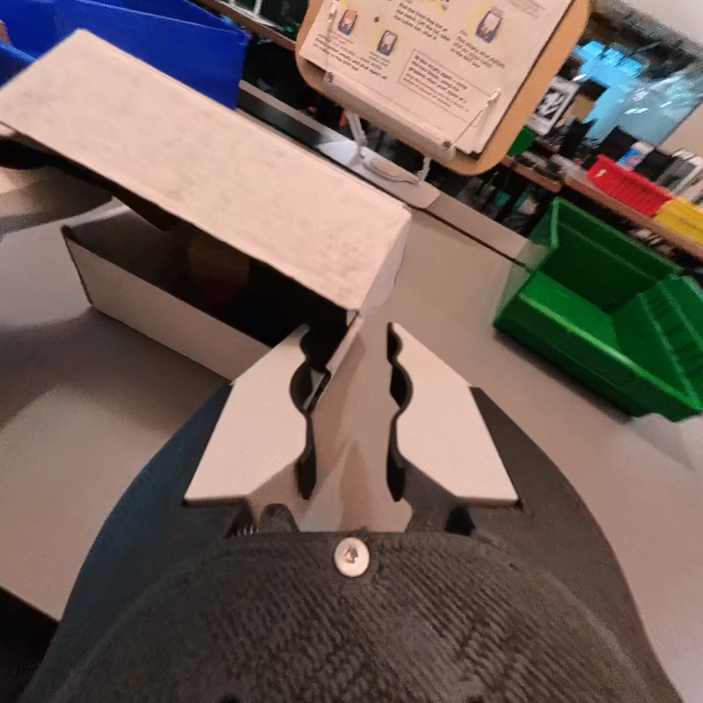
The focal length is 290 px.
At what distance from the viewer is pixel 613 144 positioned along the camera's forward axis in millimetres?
1953

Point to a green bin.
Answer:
(608, 342)

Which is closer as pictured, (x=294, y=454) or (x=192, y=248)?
(x=294, y=454)

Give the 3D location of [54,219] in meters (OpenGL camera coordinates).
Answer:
(-0.128, 0.057, -0.127)

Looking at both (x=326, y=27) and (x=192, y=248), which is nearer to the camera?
(x=192, y=248)

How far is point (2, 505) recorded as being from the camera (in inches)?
4.64

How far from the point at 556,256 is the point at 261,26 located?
6.017 ft

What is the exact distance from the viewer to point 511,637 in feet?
0.136

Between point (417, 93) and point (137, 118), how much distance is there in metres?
0.440

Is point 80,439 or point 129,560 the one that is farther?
point 80,439

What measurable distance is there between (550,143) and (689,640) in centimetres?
413.2

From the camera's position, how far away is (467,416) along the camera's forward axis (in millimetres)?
82

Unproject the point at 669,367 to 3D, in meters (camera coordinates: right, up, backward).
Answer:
(0.359, -0.018, -0.333)

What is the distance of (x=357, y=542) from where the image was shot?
5.2 centimetres

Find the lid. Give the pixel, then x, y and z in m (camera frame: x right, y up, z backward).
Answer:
(197, 159), at (-0.057, 0.071, -0.109)

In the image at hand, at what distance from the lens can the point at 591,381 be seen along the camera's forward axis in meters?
0.320

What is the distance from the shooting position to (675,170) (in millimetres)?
2463

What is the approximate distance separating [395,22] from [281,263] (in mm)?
510

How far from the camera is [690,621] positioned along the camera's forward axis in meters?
0.192
